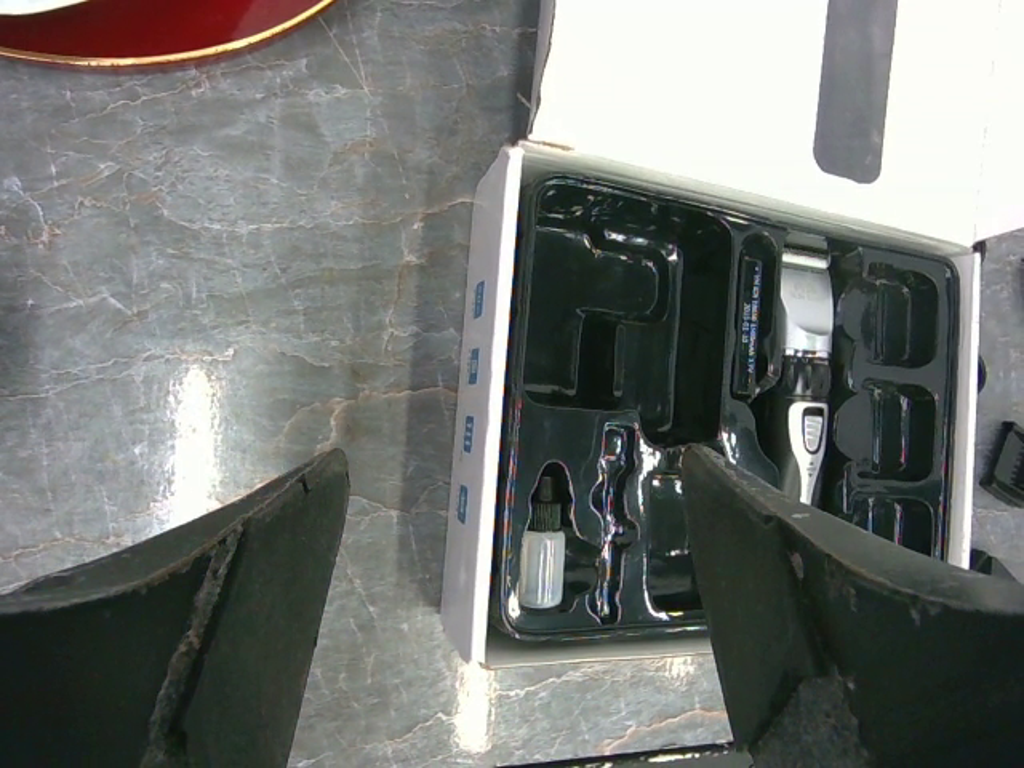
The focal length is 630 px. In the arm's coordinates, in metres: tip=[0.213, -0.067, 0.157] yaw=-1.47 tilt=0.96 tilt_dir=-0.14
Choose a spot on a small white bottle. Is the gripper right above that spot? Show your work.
Small white bottle: pixel (541, 560)
Going straight down, the gripper lands at: (411, 439)
Offset right in the picture ≈ 0.045 m
Offset up in the picture ≈ -0.049 m
Picture right, in the arm's axes = (cos(yaw), sin(yaw)) = (cos(-1.47), sin(-1.47)) = (0.101, -0.995)
Picture up, in the arm's axes = (-sin(yaw), cos(yaw)) = (0.995, 0.101)
Move = offset right × picture right + offset up × picture up = 0.045 × (0.101, -0.995) + (-0.049) × (0.995, 0.101) = (-0.044, -0.050) m
Goal = tip + move = (0.213, -0.067) + (-0.044, -0.050) = (0.169, -0.117) m
Length of the move = √((-0.044)² + (-0.050)²) = 0.067 m
Lined up (within 0.02 m)? 0.067 ≥ 0.02, so no
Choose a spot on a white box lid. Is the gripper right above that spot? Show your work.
White box lid: pixel (692, 92)
Going straight down, the gripper lands at: (411, 439)
Offset right in the picture ≈ 0.109 m
Offset up in the picture ≈ 0.150 m
Picture right, in the arm's axes = (cos(yaw), sin(yaw)) = (cos(-1.47), sin(-1.47)) = (0.101, -0.995)
Picture up, in the arm's axes = (-sin(yaw), cos(yaw)) = (0.995, 0.101)
Move = offset right × picture right + offset up × picture up = 0.109 × (0.101, -0.995) + 0.150 × (0.995, 0.101) = (0.160, -0.093) m
Goal = tip + move = (0.213, -0.067) + (0.160, -0.093) = (0.373, -0.160) m
Length of the move = √(0.160² + (-0.093)²) = 0.185 m
Lined up (within 0.02 m)? 0.185 ≥ 0.02, so no
